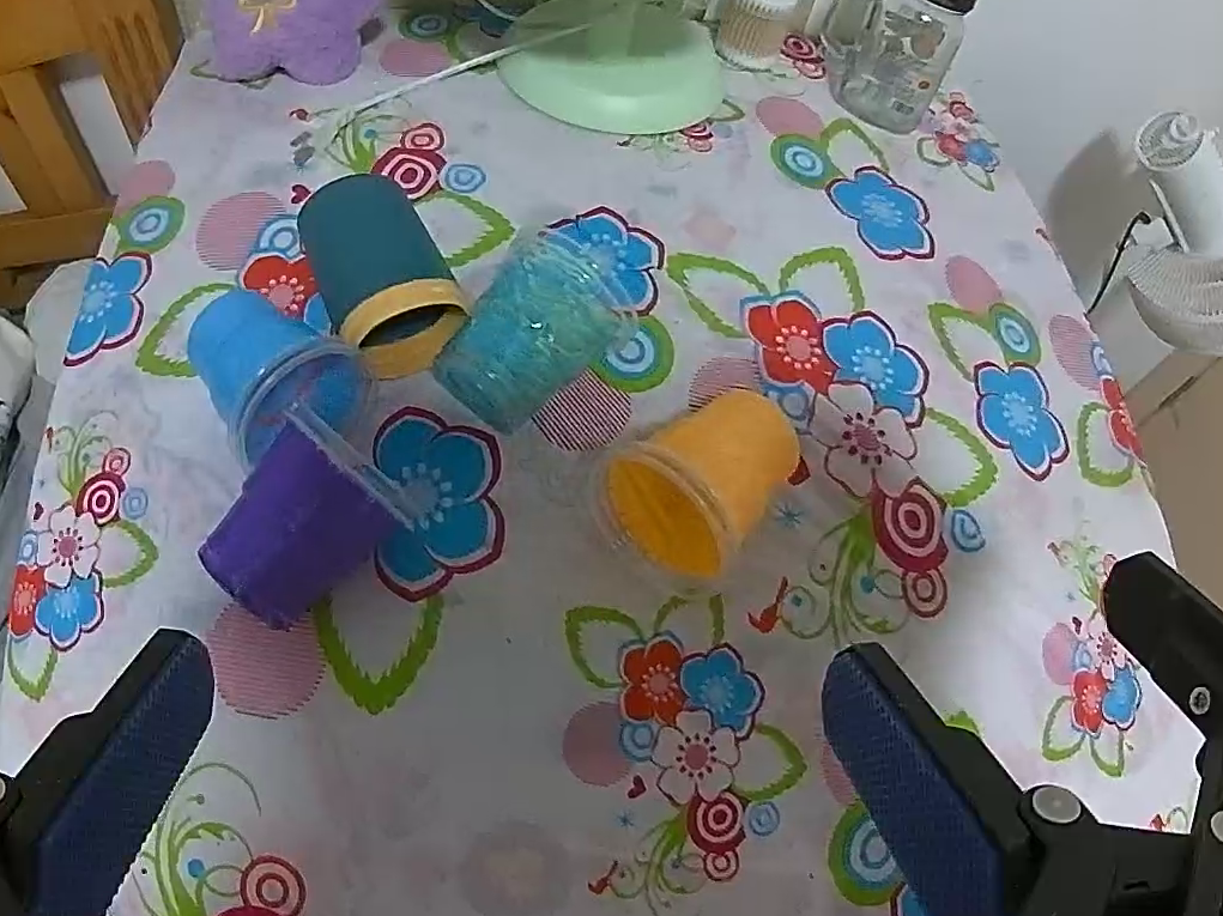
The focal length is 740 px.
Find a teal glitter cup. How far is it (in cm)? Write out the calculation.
Pixel: (537, 340)
Edge pixels: (458, 401), (597, 263)
Size in pixels = sqrt((597 - 458)^2 + (401 - 263)^2) = 196 px
Actual size: about 9.2 cm
Depth = focal length * actual size / size in pixels = 740 * 9.2 / 196 = 34.7 cm
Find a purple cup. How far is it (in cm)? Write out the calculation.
Pixel: (297, 532)
Edge pixels: (241, 490), (341, 581)
Size in pixels = sqrt((341 - 241)^2 + (581 - 490)^2) = 135 px
Actual size: about 5.7 cm
Depth = focal length * actual size / size in pixels = 740 * 5.7 / 135 = 31.2 cm
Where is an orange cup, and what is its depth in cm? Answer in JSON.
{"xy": [698, 484], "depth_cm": 28.5}
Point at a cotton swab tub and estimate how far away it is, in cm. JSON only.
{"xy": [758, 17], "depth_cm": 49.3}
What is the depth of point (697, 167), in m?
0.47
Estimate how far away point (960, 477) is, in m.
0.37
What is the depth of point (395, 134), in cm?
47.7
